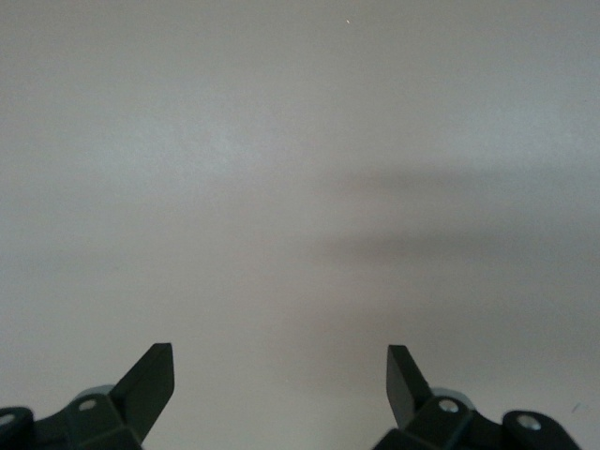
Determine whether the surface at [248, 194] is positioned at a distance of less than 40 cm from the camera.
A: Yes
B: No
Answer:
B
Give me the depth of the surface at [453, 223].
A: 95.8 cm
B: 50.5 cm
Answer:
B
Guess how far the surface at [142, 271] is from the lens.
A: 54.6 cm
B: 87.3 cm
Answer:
A
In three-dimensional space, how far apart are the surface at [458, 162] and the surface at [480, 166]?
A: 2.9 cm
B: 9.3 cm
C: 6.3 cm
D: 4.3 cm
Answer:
A
